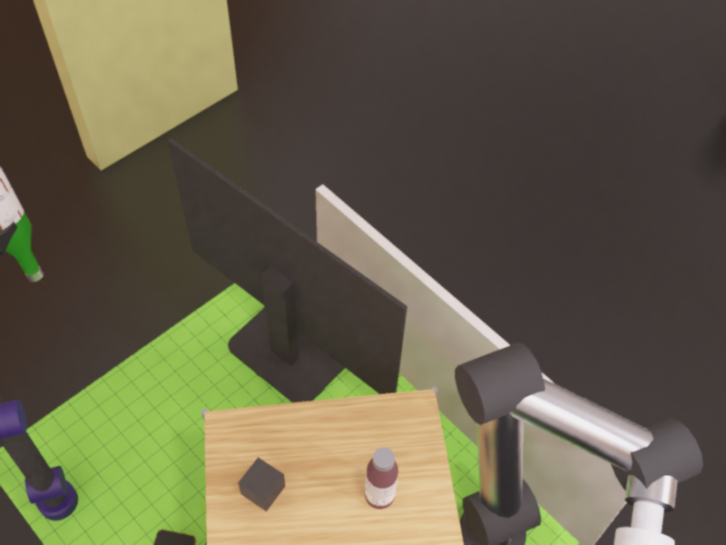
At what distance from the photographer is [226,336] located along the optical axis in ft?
5.90

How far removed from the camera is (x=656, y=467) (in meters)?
1.26

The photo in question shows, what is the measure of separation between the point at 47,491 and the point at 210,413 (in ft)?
1.16

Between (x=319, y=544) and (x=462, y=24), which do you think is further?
(x=462, y=24)

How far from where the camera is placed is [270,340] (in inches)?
68.18

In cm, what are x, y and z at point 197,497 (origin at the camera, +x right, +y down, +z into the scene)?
(-30.3, 41.1, 160.3)

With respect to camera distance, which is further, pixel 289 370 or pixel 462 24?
pixel 462 24

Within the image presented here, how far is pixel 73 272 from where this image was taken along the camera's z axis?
292.5cm

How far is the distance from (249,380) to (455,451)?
1.406 ft

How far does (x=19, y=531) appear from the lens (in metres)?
2.43

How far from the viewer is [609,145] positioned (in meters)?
3.31

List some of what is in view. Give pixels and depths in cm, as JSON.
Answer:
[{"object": "bottle", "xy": [381, 479], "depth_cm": 121.1}]

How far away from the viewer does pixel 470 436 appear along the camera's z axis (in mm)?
2014

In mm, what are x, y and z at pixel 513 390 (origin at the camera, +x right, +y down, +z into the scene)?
(213, 167, 1240)

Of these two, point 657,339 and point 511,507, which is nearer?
point 511,507

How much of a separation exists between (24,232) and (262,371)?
521 mm

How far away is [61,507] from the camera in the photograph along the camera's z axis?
155.1 centimetres

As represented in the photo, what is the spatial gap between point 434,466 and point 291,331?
441 mm
